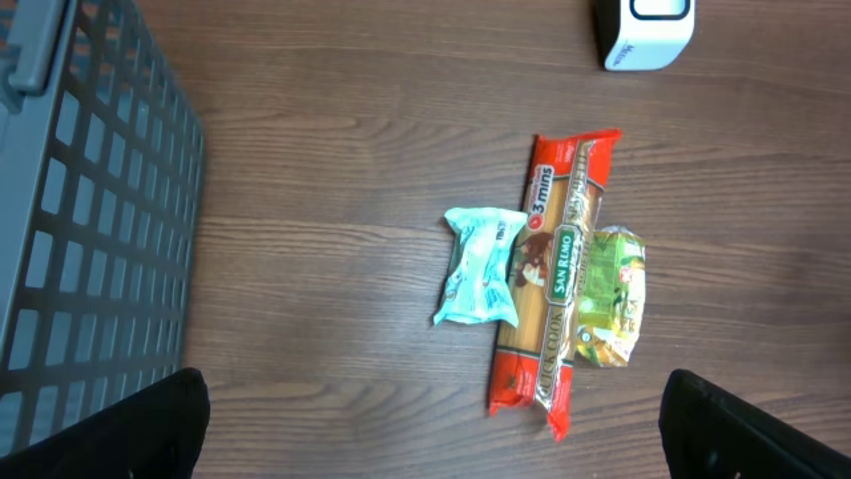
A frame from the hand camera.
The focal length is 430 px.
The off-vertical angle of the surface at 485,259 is 72°.
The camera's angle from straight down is 14°.
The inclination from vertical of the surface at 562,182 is 54°.
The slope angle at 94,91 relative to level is 79°.
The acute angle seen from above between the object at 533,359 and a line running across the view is 75°.
